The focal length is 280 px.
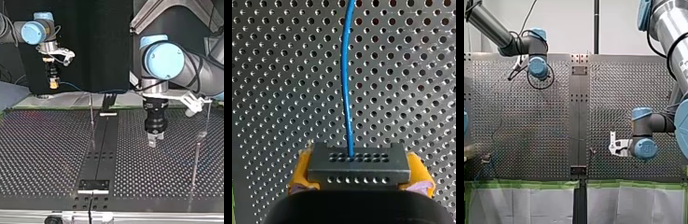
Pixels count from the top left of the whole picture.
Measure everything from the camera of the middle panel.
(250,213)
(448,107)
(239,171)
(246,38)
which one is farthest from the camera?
(250,213)

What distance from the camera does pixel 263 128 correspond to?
43.4 cm

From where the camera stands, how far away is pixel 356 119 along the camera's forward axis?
395mm

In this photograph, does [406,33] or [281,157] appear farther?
[281,157]

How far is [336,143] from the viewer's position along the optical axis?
0.417 meters

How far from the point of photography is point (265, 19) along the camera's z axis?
1.207 feet

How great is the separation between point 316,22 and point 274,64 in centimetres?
8.4

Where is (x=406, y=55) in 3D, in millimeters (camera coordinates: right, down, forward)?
(78, -71, 352)

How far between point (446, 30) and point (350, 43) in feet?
0.372

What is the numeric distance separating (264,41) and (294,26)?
1.92 inches

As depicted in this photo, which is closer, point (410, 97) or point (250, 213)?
point (410, 97)

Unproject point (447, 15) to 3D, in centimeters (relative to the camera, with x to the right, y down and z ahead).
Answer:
(11.7, -10.9, 31.8)

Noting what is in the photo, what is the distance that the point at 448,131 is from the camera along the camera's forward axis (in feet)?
1.220

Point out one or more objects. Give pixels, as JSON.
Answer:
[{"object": "black connector", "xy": [359, 161]}, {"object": "blue cable", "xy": [345, 74]}]

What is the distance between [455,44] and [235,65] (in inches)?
11.50

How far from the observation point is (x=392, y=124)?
0.385 m

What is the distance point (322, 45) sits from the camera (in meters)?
0.364

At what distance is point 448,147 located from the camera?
1.250ft
